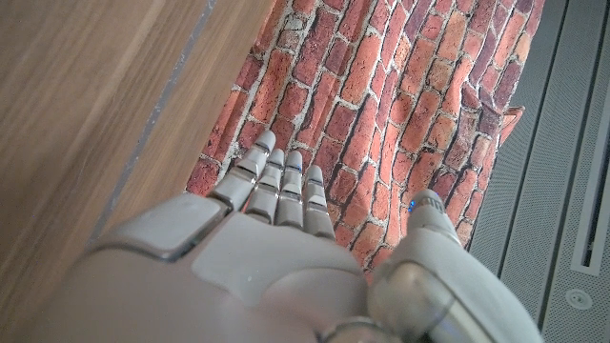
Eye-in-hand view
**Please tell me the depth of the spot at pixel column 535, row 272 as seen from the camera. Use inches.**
47.3 in.

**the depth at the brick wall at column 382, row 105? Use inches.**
24.7 in.

